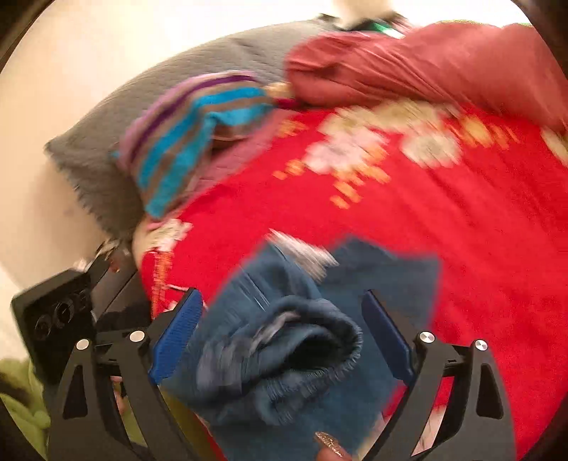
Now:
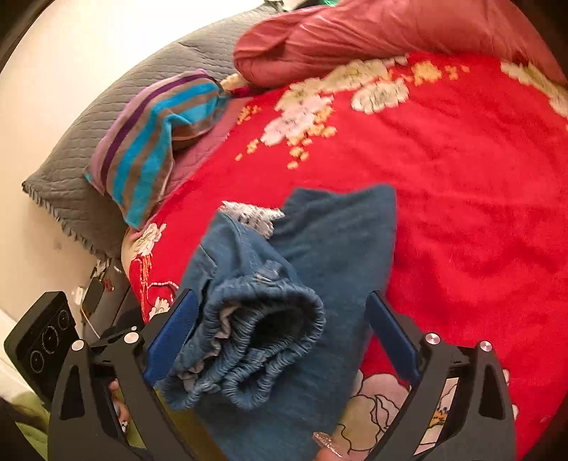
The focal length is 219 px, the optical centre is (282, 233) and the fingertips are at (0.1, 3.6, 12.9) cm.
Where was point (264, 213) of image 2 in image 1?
[317, 255]
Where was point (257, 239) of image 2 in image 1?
[307, 281]
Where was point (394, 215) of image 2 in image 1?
[437, 287]
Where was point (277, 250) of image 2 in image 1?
[322, 294]
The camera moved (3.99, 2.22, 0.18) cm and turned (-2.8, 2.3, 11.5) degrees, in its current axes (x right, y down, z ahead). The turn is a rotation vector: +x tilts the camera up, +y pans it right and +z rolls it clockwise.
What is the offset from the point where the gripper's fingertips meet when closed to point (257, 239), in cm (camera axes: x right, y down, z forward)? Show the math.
In image 1: (307, 281)
Lens distortion: small
Corrected for the turn = (307, 281) rotated by (2.8, -2.3, -11.5) degrees = (306, 265)
Disparity in x = 306 - 257 = 49 px
Pixels from centre = 306 - 282 = 24 px
Depth = (focal length * move right - pixels from centre * move ahead) / disparity = (219 * 3.99 - 24 * 0.18) / 49 = (873.81 - 4.32) / 49 = 869.49 / 49 = 17.7 cm
Right of the camera = (x - centre x) * depth / focal length = (257 - 282) * 17.7 / 219 = -2.0 cm
Down from the camera = (y - centre y) * depth / focal length = (239 - 233) * 17.7 / 219 = 0.5 cm
From the fingertips = (right, down, depth) - fingertips = (-2.0, 0.5, 17.7) - (0.1, 3.6, 12.9) = (-2.1, -3.1, 4.8) cm
If I closed now, would that point be between the fingertips? no
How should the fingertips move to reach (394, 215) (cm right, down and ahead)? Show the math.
In image 1: (437, 287)
Lens distortion: too large to triangulate
Depth by eye: about 13.7 cm
Right of the camera: about 7.8 cm
Down from the camera: about -1.2 cm
From the fingertips = (right, down, depth) - fingertips = (7.8, -1.2, 13.7) - (0.1, 3.6, 12.9) = (7.7, -4.8, 0.8) cm
If I closed now, would that point be between the fingertips? no
